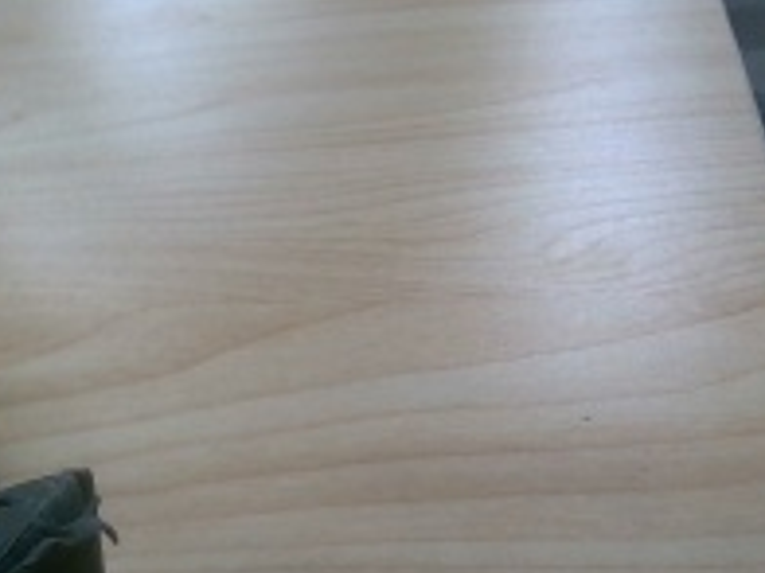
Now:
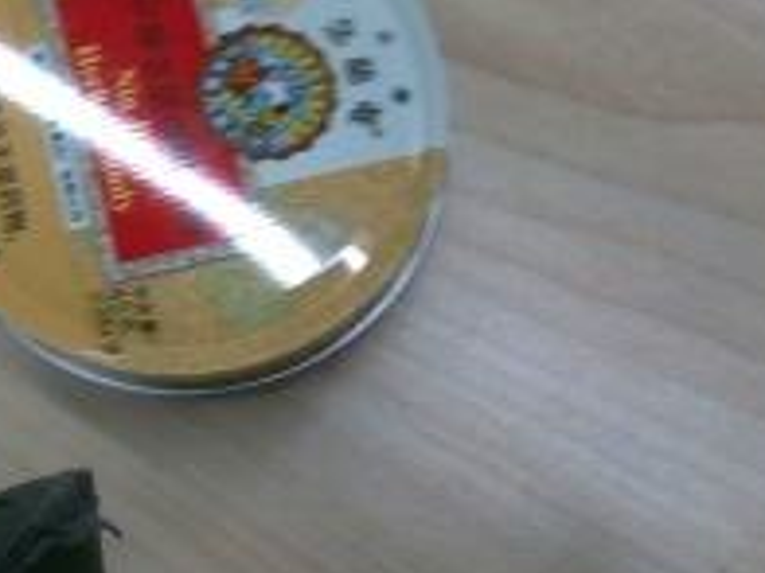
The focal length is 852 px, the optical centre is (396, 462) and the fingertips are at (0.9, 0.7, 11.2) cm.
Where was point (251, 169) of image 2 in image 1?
out of view
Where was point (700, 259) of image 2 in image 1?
[235, 432]
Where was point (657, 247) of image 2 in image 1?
[198, 440]
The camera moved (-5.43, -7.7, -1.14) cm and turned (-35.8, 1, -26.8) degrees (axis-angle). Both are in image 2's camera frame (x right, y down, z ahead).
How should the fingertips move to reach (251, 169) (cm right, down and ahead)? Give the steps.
Match in image 1: out of view, so can't triangulate
Depth ≈ 10.8 cm
Right of the camera = (x - centre x) * depth / focal length = (251 - 396) * 10.8 / 852 = -1.8 cm
Down from the camera = (y - centre y) * depth / focal length = (169 - 462) * 10.8 / 852 = -3.7 cm
From the fingertips = (right, down, depth) - fingertips = (-1.8, -3.7, 10.8) - (0.9, 0.7, 11.2) = (-2.7, -4.4, -0.4) cm
Between the fingers? no
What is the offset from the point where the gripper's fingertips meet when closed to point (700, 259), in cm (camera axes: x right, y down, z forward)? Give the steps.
Match in image 1: (235, 432)
Lens distortion: small
Without the rotation = (235, 432) rotated by (35.8, -1, 26.8) degrees = (361, -285)
Shift in y = -285 - 259 = -544 px
Pixels from centre = -285 - 462 = -747 px
Depth = (focal length * move down - pixels from centre * move ahead) / shift = (852 * (-7.7) - (-747) * (-1.14)) / (-544) = (-6560.4 - 851.58) / (-544) = -7411.98 / (-544) = 13.6 cm
Right of the camera = (x - centre x) * depth / focal length = (700 - 396) * 13.6 / 852 = 4.9 cm
Down from the camera = (y - centre y) * depth / focal length = (259 - 462) * 13.6 / 852 = -3.2 cm
From the fingertips = (right, down, depth) - fingertips = (4.9, -3.2, 13.6) - (0.9, 0.7, 11.2) = (4.0, -3.9, 2.4) cm
Between the fingers? no
